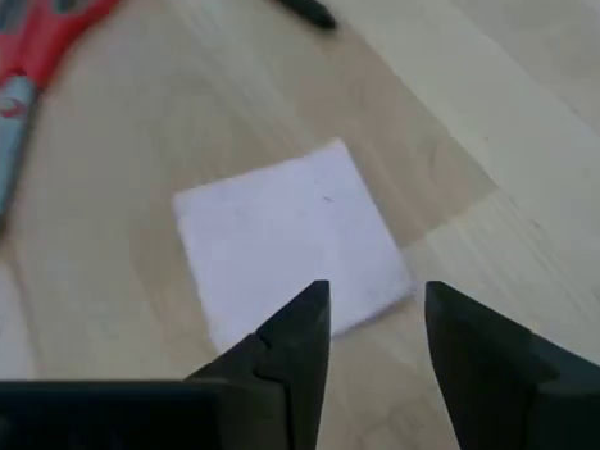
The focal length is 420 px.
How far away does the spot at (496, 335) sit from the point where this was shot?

Somewhere near 70 mm.

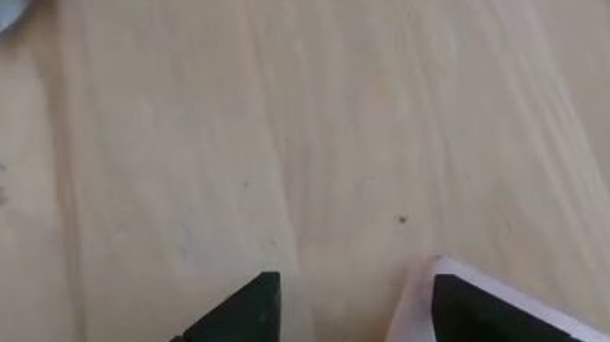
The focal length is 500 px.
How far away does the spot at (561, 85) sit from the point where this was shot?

Somewhere near 149 mm.

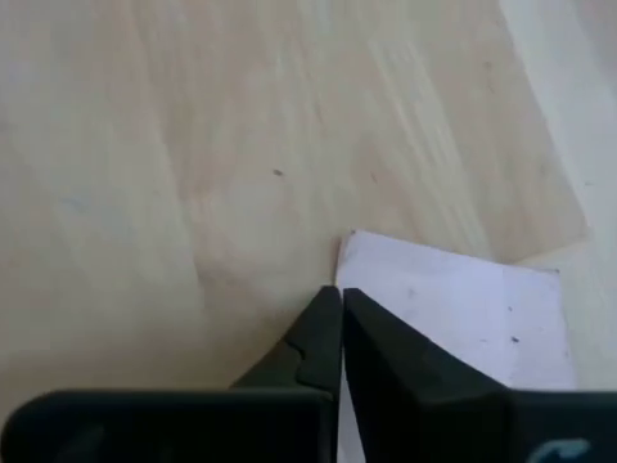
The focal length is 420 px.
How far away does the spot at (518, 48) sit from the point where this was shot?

Somewhere near 162 mm.

